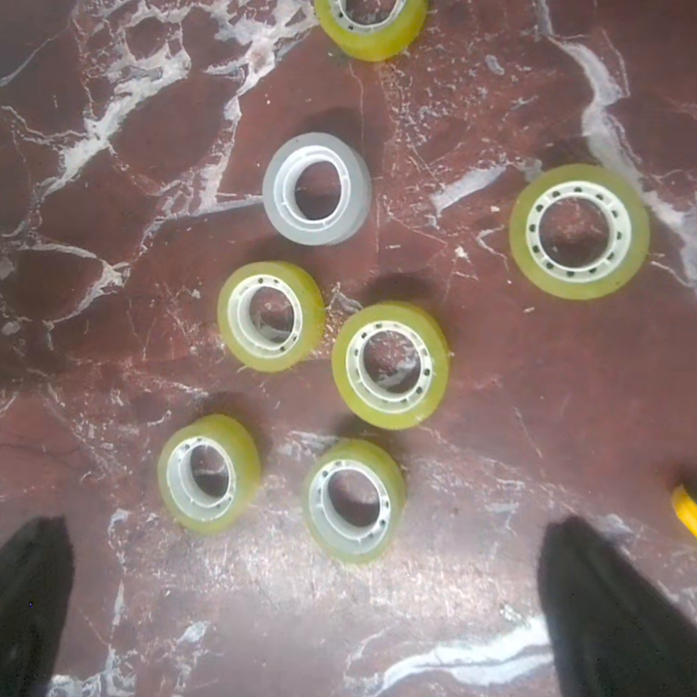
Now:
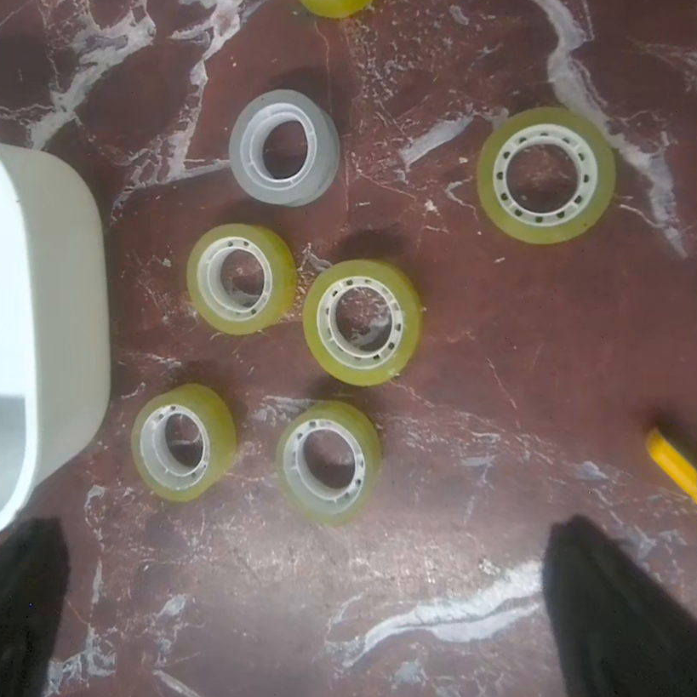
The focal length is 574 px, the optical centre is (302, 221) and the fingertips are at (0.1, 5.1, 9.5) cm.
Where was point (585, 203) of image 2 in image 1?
[618, 261]
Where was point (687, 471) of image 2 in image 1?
out of view
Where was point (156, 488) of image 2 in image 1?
[180, 516]
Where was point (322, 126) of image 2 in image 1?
[356, 169]
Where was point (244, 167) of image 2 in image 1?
[277, 206]
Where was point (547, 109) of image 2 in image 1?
[582, 165]
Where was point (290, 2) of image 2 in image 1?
[326, 43]
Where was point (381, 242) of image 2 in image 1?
[411, 286]
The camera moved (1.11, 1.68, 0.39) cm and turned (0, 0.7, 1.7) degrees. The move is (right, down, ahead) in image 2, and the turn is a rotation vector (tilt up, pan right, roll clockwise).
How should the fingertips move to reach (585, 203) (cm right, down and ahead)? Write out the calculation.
Match in image 1: (618, 261)
Lens distortion: small, but non-square pixels can throw off triangulation
Depth by eye ≈ 21.0 cm
Right of the camera = (x − centre x) × depth / focal length = (585 − 302) × 21.0 / 574 = 10.4 cm
Down from the camera = (y − centre y) × depth / focal length = (203 − 221) × 21.0 / 574 = -0.7 cm
From the fingertips = (right, down, depth) − fingertips = (10.4, -0.7, 21.0) − (0.1, 5.1, 9.5) = (10.3, -5.8, 11.5) cm
Between the fingers? no
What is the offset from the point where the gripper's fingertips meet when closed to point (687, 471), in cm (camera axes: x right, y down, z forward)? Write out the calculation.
Match in image 1: out of view, so can't triangulate
Depth by eye ≈ 19.8 cm
Right of the camera ≈ 13.3 cm
Down from the camera ≈ 8.1 cm
From the fingertips = (right, down, depth) − fingertips = (13.3, 8.1, 19.8) − (0.1, 5.1, 9.5) = (13.2, 3.0, 10.3) cm
Between the fingers? no
